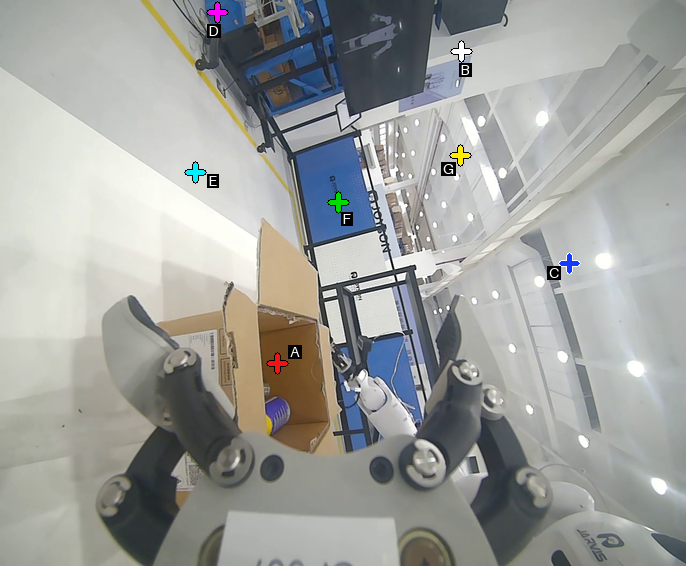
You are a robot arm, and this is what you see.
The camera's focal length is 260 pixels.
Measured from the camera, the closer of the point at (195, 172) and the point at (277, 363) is the point at (277, 363).
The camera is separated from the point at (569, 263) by 14 ft.
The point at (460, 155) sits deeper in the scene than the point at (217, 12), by 10 ft.
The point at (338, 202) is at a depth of 12 ft.
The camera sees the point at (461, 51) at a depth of 9 ft.
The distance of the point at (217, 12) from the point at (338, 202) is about 7 ft.
